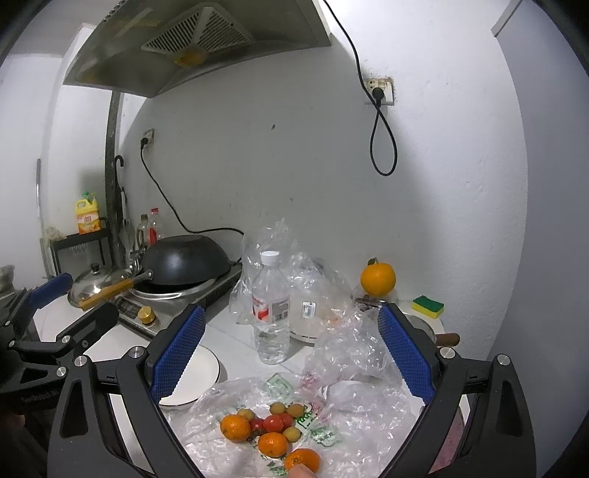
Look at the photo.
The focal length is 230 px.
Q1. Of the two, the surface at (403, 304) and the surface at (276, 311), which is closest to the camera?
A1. the surface at (276, 311)

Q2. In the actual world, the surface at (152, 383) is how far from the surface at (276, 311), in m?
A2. 0.326 m

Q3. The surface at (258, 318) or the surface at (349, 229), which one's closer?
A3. the surface at (258, 318)

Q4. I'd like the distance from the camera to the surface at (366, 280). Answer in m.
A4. 0.553 m

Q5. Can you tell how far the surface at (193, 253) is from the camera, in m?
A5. 0.600 m

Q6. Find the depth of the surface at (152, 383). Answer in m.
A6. 0.058 m

